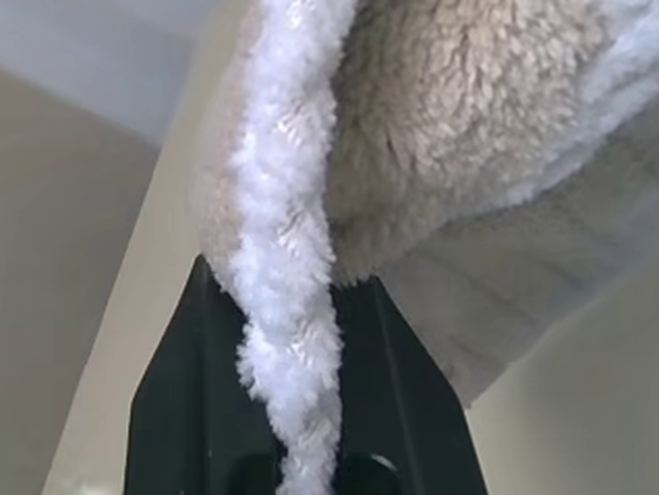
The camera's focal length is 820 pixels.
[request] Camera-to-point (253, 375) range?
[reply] 8.3 cm
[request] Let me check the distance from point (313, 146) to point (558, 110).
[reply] 3.1 cm
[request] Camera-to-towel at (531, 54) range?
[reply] 9.4 cm
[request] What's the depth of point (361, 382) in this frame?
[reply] 9.0 cm
